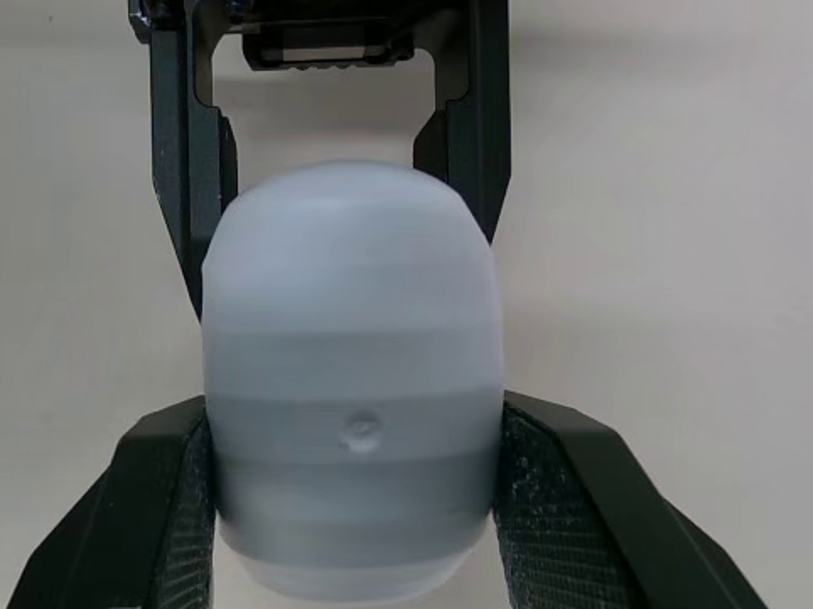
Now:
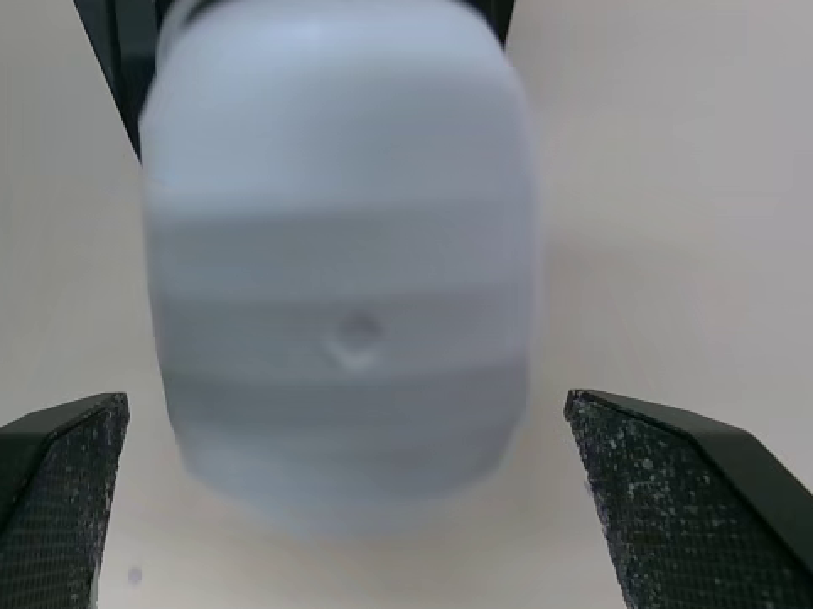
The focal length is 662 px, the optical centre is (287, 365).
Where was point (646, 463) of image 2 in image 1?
on the gripper
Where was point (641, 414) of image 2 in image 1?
on the gripper
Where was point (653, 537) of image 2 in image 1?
on the gripper
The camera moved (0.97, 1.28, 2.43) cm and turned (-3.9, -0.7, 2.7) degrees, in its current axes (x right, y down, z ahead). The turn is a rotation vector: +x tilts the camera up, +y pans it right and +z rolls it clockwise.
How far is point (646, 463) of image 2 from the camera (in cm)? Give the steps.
Match in image 1: it moves with the camera, so can't triangulate
Depth ≈ 8.1 cm
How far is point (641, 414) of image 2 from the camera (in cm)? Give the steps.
Match in image 1: it moves with the camera, so can't triangulate
Depth ≈ 8.4 cm
